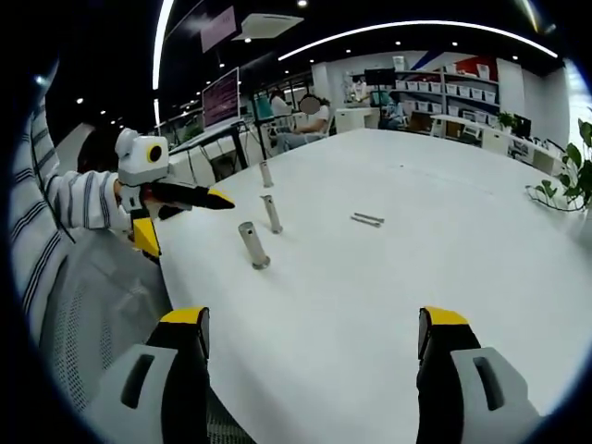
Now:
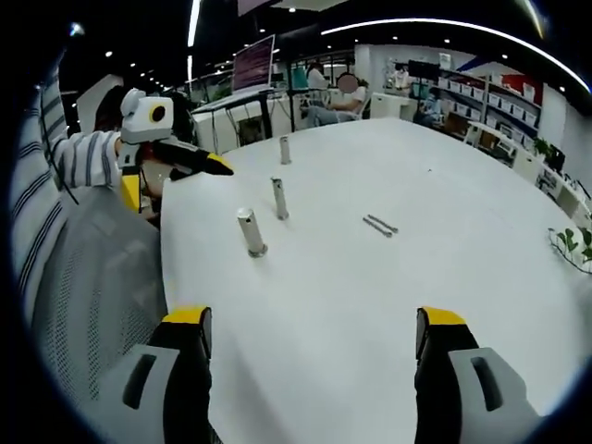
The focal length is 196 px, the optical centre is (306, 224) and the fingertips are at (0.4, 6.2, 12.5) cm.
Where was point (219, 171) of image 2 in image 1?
[219, 205]
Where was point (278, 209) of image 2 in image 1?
[272, 224]
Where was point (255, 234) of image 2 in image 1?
[257, 246]
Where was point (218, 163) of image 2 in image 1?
[217, 197]
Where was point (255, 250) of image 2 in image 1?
[259, 262]
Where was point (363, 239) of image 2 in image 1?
[354, 236]
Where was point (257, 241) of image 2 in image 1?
[260, 253]
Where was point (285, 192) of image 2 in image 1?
[274, 210]
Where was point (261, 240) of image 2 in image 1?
[263, 251]
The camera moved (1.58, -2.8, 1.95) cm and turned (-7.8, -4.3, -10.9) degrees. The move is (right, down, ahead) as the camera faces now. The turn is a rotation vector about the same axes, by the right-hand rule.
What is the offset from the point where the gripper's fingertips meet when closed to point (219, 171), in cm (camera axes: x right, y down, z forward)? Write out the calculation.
In image 1: (219, 205)
Lens distortion: too large to triangulate
Estimated depth ≈ 25.3 cm
Right of the camera ≈ -12.4 cm
Down from the camera ≈ -7.5 cm
From the fingertips = (right, down, depth) − fingertips = (-12.4, -7.5, 25.3) − (0.4, 6.2, 12.5) = (-12.8, -13.7, 12.8) cm
If I closed now, would that point be between the fingertips? no
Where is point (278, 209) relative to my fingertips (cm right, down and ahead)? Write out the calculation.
In image 1: (272, 224)
Lens distortion: small
With the camera's turn undone = (272, 224) rotated by (7.8, 4.3, 10.9) degrees = (290, 192)
Shift in y = 192 − 209 = -17 px
Pixels from centre = 192 − 224 = -32 px
Depth = (focal length × move down − pixels from centre × move ahead) / shift = (196 × (-2.8) − (-32) × 1.95) / (-17) = (-548.8 − (-62.4)) / (-17) = -486.4 / (-17) = 28.6 cm
Right of the camera = (x − centre x) × depth / focal length = (278 − 306) × 28.6 / 196 = -4.1 cm
Down from the camera = (y − centre y) × depth / focal length = (209 − 224) × 28.6 / 196 = -2.2 cm
From the fingertips = (right, down, depth) − fingertips = (-4.1, -2.2, 28.6) − (0.4, 6.2, 12.5) = (-4.5, -8.4, 16.1) cm
If I closed now, would that point be between the fingertips? no
